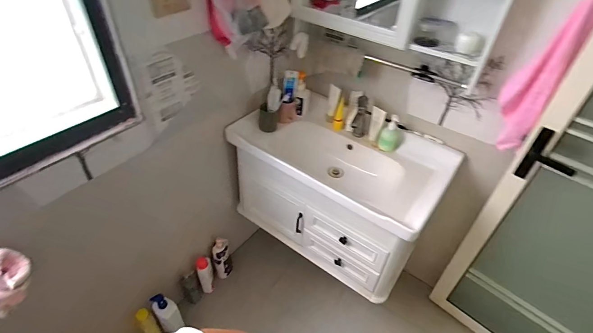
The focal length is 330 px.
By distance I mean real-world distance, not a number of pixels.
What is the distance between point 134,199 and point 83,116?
33.5 centimetres

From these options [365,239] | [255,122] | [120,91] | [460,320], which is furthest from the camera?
[460,320]

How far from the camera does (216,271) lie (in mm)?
1627

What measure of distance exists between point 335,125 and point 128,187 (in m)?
0.832

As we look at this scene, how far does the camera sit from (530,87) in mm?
947

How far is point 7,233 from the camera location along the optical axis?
90.8 centimetres

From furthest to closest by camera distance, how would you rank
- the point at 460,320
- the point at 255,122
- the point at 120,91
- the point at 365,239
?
the point at 460,320
the point at 255,122
the point at 365,239
the point at 120,91

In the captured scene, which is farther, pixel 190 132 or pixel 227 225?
pixel 227 225

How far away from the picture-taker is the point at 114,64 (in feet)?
2.851

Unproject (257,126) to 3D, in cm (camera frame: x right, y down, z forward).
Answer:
(-16.1, -16.3, 134.1)

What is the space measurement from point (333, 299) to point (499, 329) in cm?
74.4

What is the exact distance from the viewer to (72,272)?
1237 millimetres

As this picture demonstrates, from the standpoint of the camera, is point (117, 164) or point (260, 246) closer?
point (117, 164)

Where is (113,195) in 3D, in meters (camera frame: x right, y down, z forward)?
(-0.623, 0.100, 1.117)

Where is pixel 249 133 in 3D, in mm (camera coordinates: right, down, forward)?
(-187, -130, 1303)

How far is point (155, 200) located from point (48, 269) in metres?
0.410

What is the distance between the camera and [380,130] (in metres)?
1.316

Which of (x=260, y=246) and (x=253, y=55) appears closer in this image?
(x=253, y=55)

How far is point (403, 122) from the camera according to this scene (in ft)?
4.211

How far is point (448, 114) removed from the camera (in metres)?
1.202

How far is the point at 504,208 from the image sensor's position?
44.31 inches

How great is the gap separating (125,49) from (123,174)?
400 millimetres

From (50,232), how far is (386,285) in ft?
3.840
